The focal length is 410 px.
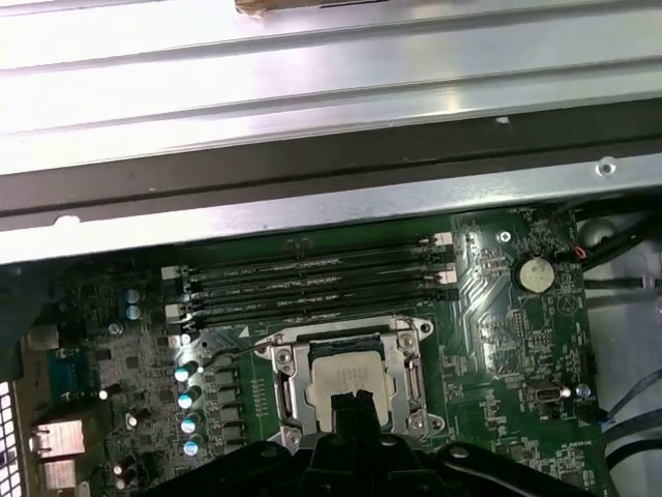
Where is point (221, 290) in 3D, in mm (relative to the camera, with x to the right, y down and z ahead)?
(-60, 21, 232)

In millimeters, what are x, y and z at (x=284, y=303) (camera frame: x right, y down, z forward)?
(-25, 29, 233)

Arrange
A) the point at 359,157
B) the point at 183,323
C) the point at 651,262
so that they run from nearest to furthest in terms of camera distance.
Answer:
the point at 359,157, the point at 183,323, the point at 651,262

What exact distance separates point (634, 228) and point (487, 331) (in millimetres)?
112

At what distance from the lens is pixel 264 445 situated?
4.33 inches

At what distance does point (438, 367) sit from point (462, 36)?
0.208 meters

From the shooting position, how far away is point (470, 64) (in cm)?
26.3

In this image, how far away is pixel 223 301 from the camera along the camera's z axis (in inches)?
9.14

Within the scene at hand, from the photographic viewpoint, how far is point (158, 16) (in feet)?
0.847

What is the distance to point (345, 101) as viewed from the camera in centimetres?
26.2

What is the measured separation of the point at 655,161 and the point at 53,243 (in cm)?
12.8

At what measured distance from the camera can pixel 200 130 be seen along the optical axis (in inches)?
10.29

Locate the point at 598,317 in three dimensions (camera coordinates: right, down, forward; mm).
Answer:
(167, 40, 251)

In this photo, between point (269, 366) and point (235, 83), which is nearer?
point (269, 366)

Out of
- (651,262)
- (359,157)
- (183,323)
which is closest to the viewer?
(359,157)

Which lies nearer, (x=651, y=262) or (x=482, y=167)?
(x=482, y=167)

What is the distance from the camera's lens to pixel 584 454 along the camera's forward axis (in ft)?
0.776

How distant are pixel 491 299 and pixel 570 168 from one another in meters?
0.163

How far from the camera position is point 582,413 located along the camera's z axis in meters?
0.235

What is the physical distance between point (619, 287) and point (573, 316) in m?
0.044

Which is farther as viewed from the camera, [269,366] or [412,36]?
[412,36]

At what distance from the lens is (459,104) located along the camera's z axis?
0.264 meters

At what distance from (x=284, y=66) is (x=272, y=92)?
0.018 meters
